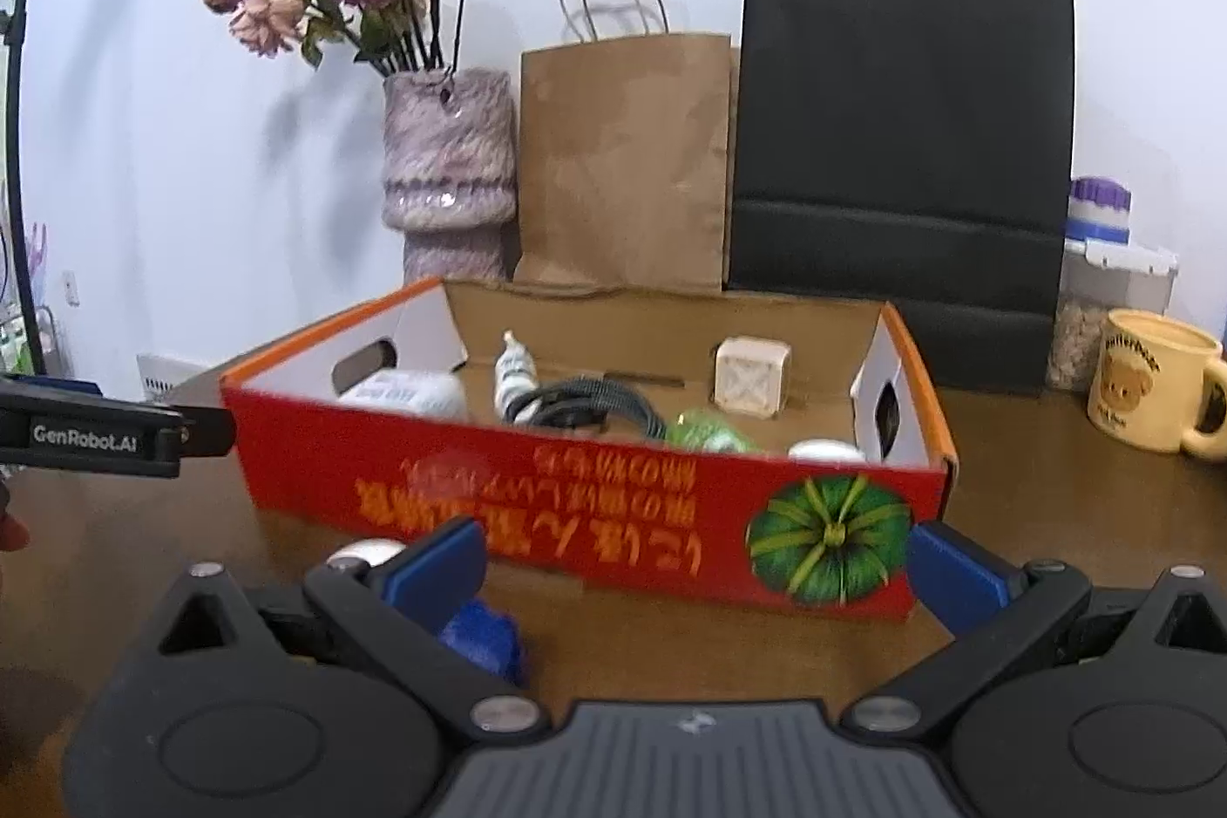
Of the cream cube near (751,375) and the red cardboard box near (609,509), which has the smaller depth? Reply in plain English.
Of the cream cube near (751,375) and the red cardboard box near (609,509), the shallower in depth is the red cardboard box.
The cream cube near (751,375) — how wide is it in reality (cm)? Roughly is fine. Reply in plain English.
Edge to edge, the cream cube near (751,375) spans 4 cm.
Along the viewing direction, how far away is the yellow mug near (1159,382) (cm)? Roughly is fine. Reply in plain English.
The depth of the yellow mug near (1159,382) is 35 cm.
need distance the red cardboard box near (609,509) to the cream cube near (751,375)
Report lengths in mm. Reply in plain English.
As the crow flies, the red cardboard box near (609,509) to the cream cube near (751,375) is 187 mm.
